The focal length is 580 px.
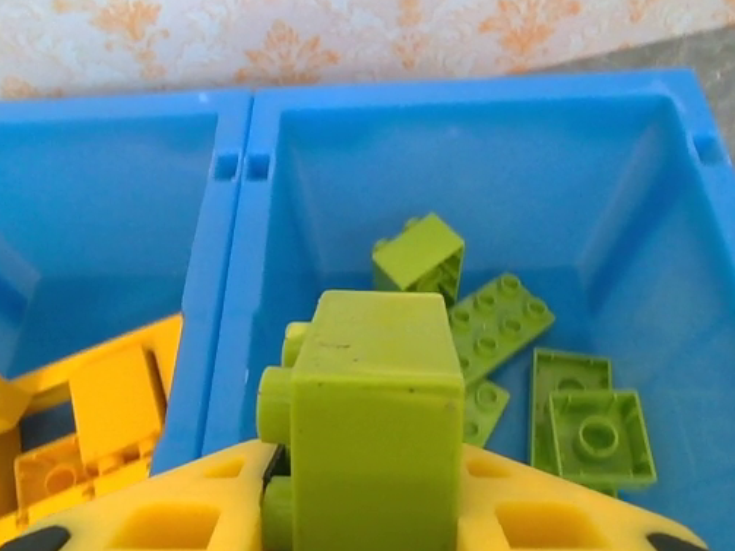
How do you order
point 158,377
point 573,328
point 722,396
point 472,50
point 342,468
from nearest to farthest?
point 342,468
point 722,396
point 158,377
point 573,328
point 472,50

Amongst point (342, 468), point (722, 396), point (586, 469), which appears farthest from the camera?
point (586, 469)

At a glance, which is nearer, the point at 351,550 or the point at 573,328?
the point at 351,550

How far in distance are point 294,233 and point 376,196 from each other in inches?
1.58

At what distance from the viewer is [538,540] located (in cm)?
7.3

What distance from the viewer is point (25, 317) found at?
28.2 cm

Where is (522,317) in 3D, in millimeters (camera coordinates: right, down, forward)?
(68, 18, 254)

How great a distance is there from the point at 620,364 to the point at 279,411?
0.200 meters

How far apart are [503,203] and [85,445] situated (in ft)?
0.619

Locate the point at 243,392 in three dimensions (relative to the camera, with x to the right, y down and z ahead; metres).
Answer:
(-0.032, 0.030, 0.147)

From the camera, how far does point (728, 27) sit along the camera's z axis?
36.9 centimetres

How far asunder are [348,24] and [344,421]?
28.8cm

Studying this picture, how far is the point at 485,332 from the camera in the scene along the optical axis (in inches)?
9.77

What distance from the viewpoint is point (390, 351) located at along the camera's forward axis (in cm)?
6.7

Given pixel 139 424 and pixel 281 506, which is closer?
pixel 281 506

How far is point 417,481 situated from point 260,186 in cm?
13.4

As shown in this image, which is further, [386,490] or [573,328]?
[573,328]

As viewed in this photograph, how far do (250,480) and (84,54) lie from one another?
0.929 ft

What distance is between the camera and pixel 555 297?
274 mm

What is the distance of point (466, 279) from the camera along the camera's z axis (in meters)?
0.274

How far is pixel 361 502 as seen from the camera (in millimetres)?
65

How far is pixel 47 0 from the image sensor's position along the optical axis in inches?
10.16

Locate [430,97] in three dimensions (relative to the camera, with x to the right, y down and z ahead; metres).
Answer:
(0.022, -0.062, 0.198)
